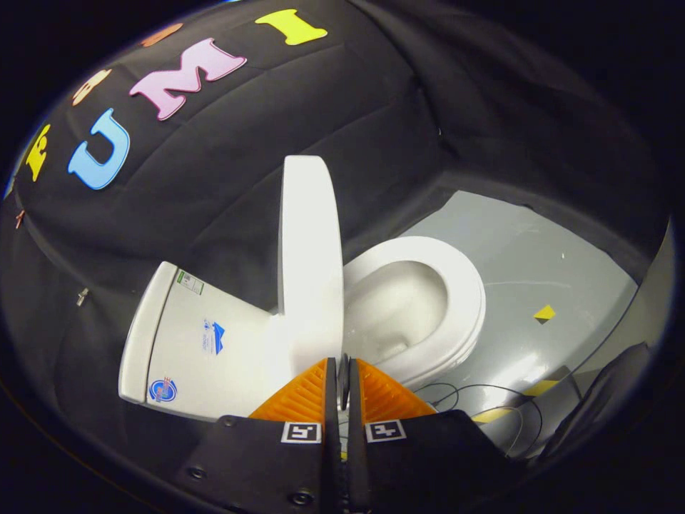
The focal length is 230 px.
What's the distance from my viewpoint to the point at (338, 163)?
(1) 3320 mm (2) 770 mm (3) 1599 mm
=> 2
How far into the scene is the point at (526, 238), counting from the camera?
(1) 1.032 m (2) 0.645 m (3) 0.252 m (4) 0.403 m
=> 2
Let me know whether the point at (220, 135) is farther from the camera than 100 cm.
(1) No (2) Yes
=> 1
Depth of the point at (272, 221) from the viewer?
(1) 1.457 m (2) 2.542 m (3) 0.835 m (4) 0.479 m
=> 3
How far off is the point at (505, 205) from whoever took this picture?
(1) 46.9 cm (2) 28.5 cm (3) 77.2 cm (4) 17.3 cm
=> 3
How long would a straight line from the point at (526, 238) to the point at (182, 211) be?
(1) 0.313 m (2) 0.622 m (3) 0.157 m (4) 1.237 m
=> 4
